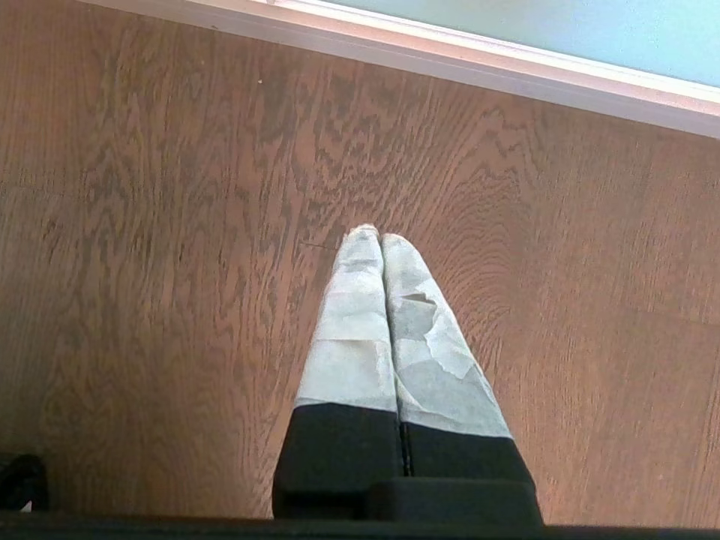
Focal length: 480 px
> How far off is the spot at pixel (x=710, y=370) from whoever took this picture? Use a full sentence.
The photo places the spot at pixel (x=710, y=370) at a depth of 58.2 centimeters.
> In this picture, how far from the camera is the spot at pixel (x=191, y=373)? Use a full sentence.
Seen from the camera, the spot at pixel (x=191, y=373) lies at a depth of 53.9 centimeters.
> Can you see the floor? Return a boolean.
true
